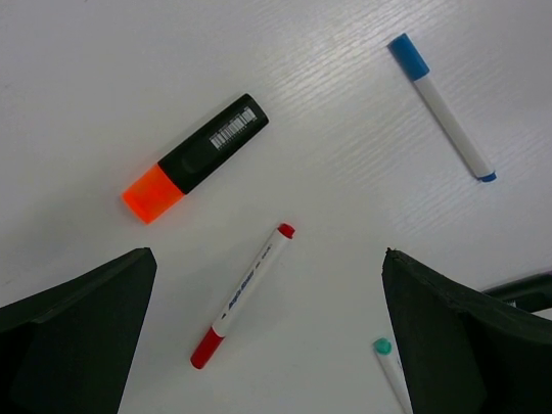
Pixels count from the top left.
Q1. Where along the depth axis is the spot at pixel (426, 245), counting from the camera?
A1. The range from the camera to the spot at pixel (426, 245) is 29.6 cm.

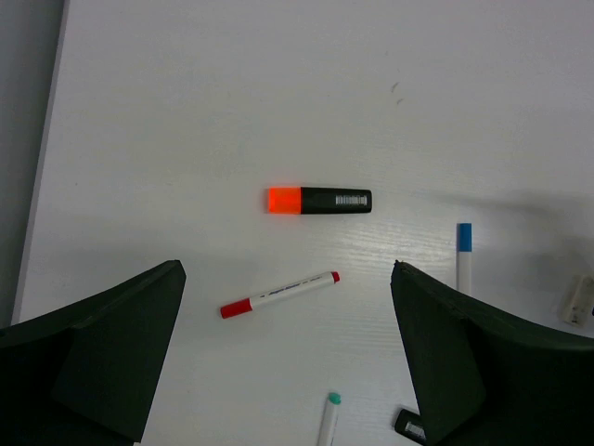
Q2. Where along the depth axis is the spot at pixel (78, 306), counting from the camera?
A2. The range from the camera to the spot at pixel (78, 306) is 9.3 cm.

